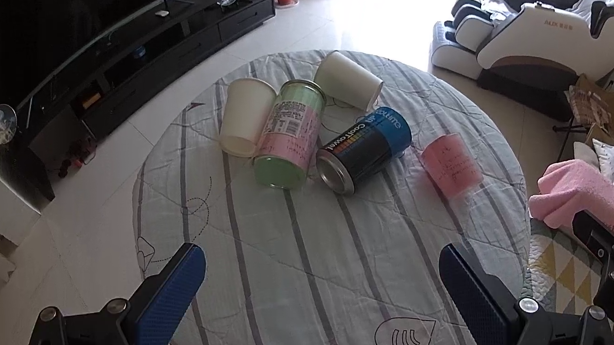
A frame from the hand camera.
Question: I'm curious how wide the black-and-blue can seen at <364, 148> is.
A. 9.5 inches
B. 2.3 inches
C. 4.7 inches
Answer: B

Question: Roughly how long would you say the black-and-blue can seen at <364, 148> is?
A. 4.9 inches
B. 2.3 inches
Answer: A

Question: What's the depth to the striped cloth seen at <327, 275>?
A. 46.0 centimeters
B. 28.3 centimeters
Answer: B

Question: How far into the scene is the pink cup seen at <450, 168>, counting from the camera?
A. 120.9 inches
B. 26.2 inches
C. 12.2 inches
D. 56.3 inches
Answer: C

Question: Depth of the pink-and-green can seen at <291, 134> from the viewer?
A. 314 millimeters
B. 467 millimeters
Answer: A

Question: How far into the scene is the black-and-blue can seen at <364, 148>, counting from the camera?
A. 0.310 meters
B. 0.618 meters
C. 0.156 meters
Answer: A

